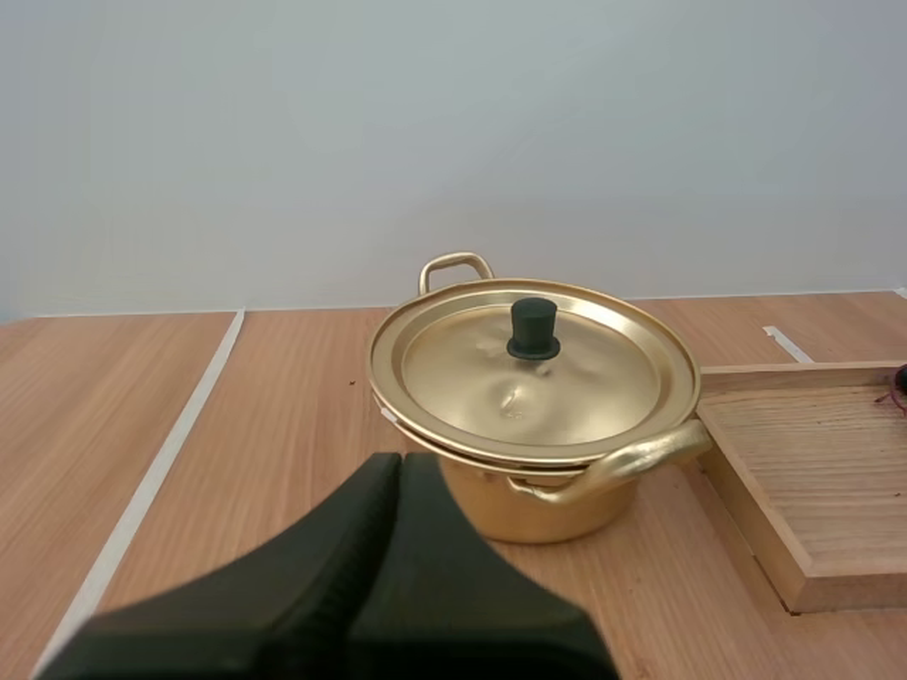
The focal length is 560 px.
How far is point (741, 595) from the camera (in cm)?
24.9
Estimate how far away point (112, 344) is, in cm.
44.1
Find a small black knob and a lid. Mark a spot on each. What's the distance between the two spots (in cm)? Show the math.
Small black knob: pixel (533, 315), depth ≈ 27.2 cm
Lid: pixel (512, 371), depth ≈ 27.3 cm
Difference in the image plane ≈ 3.0 cm
Depth difference = 27.3 - 27.2 = 0.1 cm
Total distance = √(difference in the image plane² + depth difference²) = √(3.0² + 0.1²) = 3.0 cm
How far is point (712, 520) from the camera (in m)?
0.286
